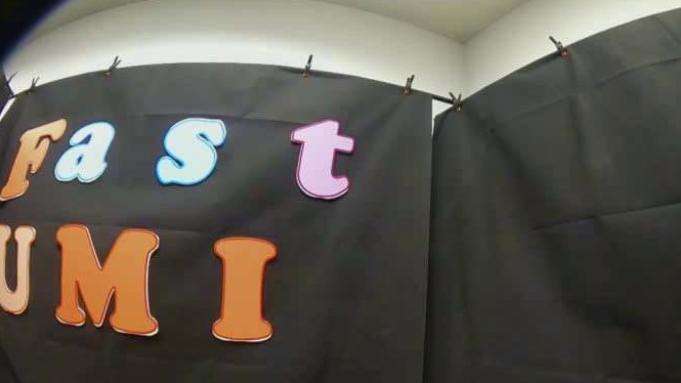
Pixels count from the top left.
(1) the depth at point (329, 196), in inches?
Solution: ~33.5 in
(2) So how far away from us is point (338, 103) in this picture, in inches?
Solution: ~38.5 in
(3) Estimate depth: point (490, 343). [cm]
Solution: ~62.1 cm
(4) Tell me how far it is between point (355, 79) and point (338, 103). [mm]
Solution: ~145 mm
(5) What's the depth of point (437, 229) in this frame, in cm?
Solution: ~90.8 cm
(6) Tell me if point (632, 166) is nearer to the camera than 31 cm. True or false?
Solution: False
